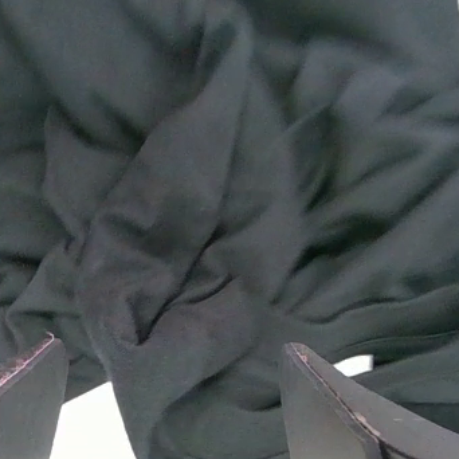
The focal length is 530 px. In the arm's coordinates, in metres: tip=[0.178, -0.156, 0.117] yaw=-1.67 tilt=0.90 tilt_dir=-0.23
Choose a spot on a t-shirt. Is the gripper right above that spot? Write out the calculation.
T-shirt: pixel (168, 204)
Going straight down, the gripper lands at: (156, 341)
Error right in the image ≈ 0.004 m
Error up in the image ≈ 0.050 m
Image right, in the arm's axes = (cos(yaw), sin(yaw)) = (cos(-1.67), sin(-1.67)) = (-0.099, -0.995)
Image up, in the arm's axes = (-sin(yaw), cos(yaw)) = (0.995, -0.099)
Move = error right · image right + error up · image up = 0.004 · (-0.099, -0.995) + 0.050 · (0.995, -0.099) = (0.049, -0.009) m
Target = tip + move = (0.178, -0.156) + (0.049, -0.009) = (0.227, -0.165) m
Distance to move = √(0.049² + (-0.009)²) = 0.050 m
Lined up (within 0.02 m)? 0.050 ≥ 0.02, so no
